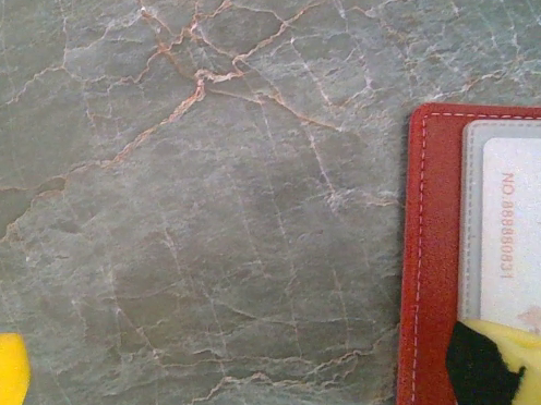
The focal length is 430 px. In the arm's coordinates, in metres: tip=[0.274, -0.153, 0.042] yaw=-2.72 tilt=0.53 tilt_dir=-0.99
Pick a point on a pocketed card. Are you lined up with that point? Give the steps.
Pocketed card: pixel (523, 194)
Going straight down, the gripper lands at: (247, 310)
Error right in the image ~ 0.073 m
Error up in the image ~ 0.032 m
Image right, in the arm's axes = (cos(yaw), sin(yaw)) = (cos(-2.72), sin(-2.72)) = (-0.912, -0.409)
Image up, in the arm's axes = (-sin(yaw), cos(yaw)) = (0.409, -0.912)
Move = error right * image right + error up * image up = 0.073 * (-0.912, -0.409) + 0.032 * (0.409, -0.912) = (-0.053, -0.059) m
New position = tip + move = (0.274, -0.153) + (-0.053, -0.059) = (0.221, -0.212) m
Distance to move = sqrt((-0.053)**2 + (-0.059)**2) = 0.079 m
Lined up (within 0.02 m)? 0.079 >= 0.02, so no
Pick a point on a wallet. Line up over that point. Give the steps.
Wallet: pixel (425, 404)
Going straight down, the gripper lands at: (247, 310)
Error right in the image ~ 0.049 m
Error up in the image ~ -0.023 m
Image right, in the arm's axes = (cos(yaw), sin(yaw)) = (cos(-2.72), sin(-2.72)) = (-0.912, -0.409)
Image up, in the arm's axes = (-sin(yaw), cos(yaw)) = (0.409, -0.912)
Move = error right * image right + error up * image up = 0.049 * (-0.912, -0.409) + (-0.023) * (0.409, -0.912) = (-0.054, 0.001) m
New position = tip + move = (0.274, -0.153) + (-0.054, 0.001) = (0.220, -0.152) m
Distance to move = sqrt((-0.054)**2 + 0.001**2) = 0.054 m
Lined up to begin with (within 0.02 m)? 0.054 >= 0.02, so no
